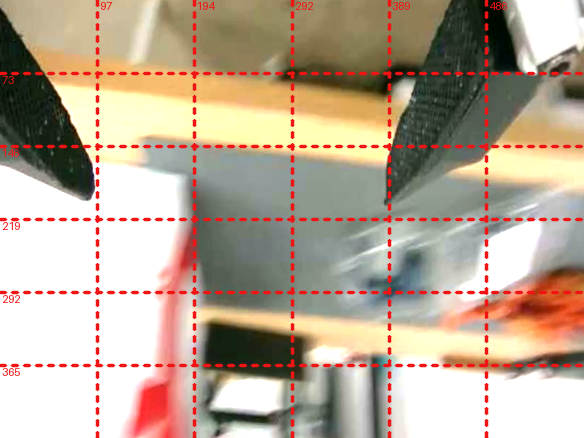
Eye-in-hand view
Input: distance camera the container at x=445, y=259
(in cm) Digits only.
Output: 41.7
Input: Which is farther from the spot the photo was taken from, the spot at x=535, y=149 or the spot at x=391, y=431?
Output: spot at x=391, y=431
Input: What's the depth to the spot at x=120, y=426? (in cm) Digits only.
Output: 23.1
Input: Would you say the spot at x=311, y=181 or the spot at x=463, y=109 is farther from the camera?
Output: spot at x=311, y=181
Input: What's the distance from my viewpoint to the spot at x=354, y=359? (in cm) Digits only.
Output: 120.4
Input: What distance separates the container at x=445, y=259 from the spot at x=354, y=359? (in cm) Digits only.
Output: 84.9
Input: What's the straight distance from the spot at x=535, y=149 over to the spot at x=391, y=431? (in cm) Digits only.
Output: 92.7
